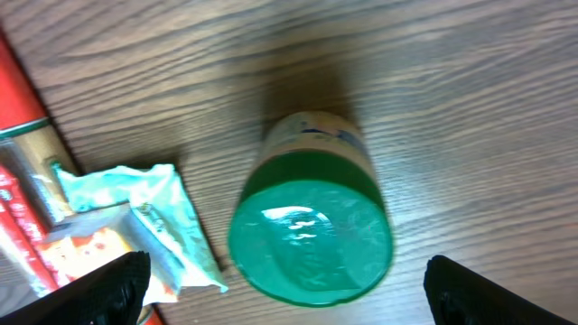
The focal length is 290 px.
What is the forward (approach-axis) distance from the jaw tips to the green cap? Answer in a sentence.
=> The fingertips would come level with the green cap after a forward move of 0.016 m.
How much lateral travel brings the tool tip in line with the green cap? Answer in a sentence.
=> The left/right gap between the gripper fingers and the green cap measures 0.010 m to the right.
